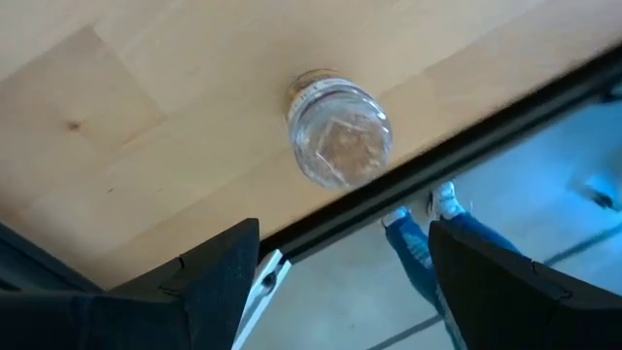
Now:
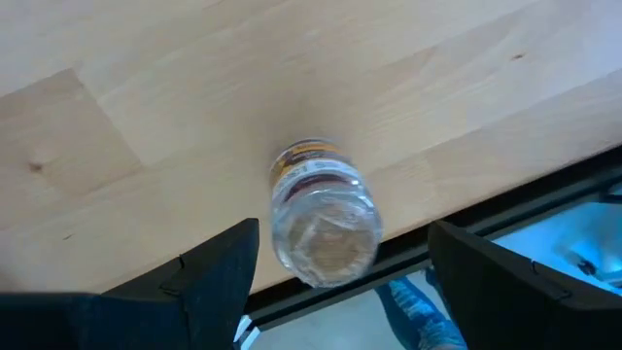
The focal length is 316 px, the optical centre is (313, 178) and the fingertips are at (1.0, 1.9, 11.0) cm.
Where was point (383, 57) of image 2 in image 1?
out of view
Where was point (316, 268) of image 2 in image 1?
[337, 171]
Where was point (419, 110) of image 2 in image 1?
[416, 28]
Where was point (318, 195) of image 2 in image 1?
[330, 105]
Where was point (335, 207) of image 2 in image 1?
[348, 112]
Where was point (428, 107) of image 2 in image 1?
[424, 24]
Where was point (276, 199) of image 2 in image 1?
[293, 120]
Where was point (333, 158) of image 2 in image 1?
[340, 78]
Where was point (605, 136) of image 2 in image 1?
[602, 35]
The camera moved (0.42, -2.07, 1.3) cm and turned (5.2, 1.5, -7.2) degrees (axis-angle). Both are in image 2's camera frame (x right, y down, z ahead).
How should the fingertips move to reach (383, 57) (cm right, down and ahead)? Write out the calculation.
Same point in image 1: out of view, so can't triangulate
Depth by eye ≈ 13.6 cm
Right of the camera = (x - centre x) * depth / focal length = (383 - 313) * 13.6 / 316 = 3.0 cm
Down from the camera = (y - centre y) * depth / focal length = (57 - 178) * 13.6 / 316 = -5.2 cm
Offset = (right, down, depth) - fingertips = (3.0, -5.2, 13.6) - (1.0, 1.9, 11.0) = (2.0, -7.1, 2.6) cm
Would closing now pinch that exact spot? no
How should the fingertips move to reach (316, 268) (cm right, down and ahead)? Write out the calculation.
Same point in image 1: (337, 171)
Lens distortion: small
With the camera's turn undone = (337, 171) rotated by (-5.2, -1.5, 7.2) degrees = (328, 202)
Disparity in y = 202 - 268 = -66 px
Pixels from centre = 202 - 178 = 24 px
Depth = (focal length * move down - pixels from centre * move ahead) / disparity = (316 * (-2.07) - 24 * 1.3) / (-66) = (-654.12 - 31.2) / (-66) = -685.32 / (-66) = 10.4 cm
Right of the camera = (x - centre x) * depth / focal length = (316 - 313) * 10.4 / 316 = 0.1 cm
Down from the camera = (y - centre y) * depth / focal length = (268 - 178) * 10.4 / 316 = 3.0 cm
Offset = (right, down, depth) - fingertips = (0.1, 3.0, 10.4) - (1.0, 1.9, 11.0) = (-0.9, 1.1, -0.6) cm
Would closing now pinch that exact spot? yes
